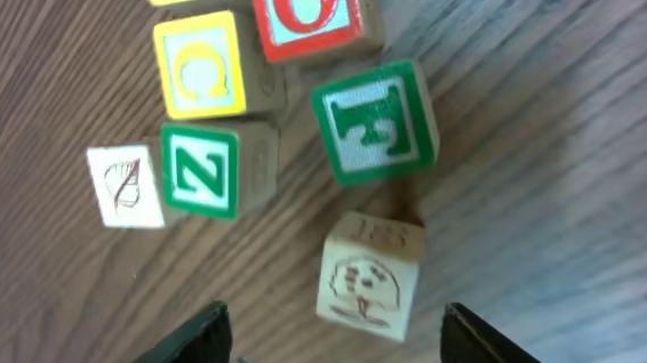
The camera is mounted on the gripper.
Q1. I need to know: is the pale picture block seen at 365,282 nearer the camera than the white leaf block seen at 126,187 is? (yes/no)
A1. Yes.

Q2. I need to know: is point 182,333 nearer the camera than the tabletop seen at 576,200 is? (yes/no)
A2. Yes.

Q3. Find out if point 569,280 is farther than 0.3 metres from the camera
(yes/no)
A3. No.

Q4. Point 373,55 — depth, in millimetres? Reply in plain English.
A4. Measured from the camera, point 373,55 is 127 millimetres away.

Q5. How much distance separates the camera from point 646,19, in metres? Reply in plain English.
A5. The camera sees point 646,19 at a depth of 0.101 metres.

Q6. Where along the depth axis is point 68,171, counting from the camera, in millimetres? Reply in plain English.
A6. The range from the camera to point 68,171 is 189 millimetres.

